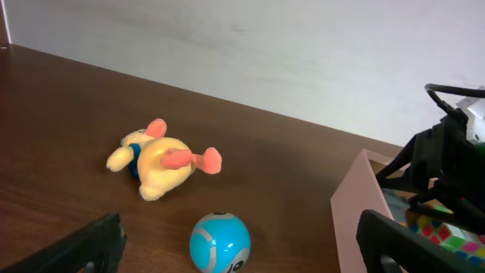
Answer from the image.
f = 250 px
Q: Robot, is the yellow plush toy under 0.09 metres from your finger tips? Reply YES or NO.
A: NO
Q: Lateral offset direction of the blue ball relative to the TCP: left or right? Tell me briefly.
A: Left, judging by the image.
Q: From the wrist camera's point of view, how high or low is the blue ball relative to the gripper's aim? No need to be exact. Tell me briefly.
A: Estimate: 0.10 metres down.
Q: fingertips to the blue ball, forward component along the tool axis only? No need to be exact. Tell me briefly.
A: Looks like 0.08 metres.
